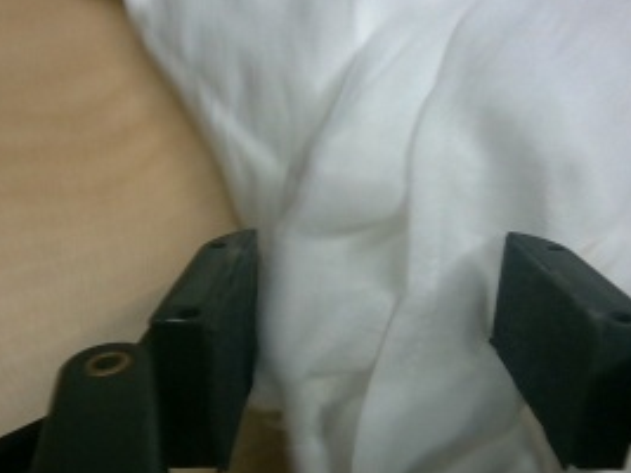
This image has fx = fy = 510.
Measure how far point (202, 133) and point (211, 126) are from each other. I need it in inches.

about 0.2 inches

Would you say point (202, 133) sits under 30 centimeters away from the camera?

yep

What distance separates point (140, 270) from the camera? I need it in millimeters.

about 140 millimeters

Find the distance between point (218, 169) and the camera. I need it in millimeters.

about 154 millimeters

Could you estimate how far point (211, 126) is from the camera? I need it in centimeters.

about 15.6 centimeters

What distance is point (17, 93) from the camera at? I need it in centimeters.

about 15.8 centimeters

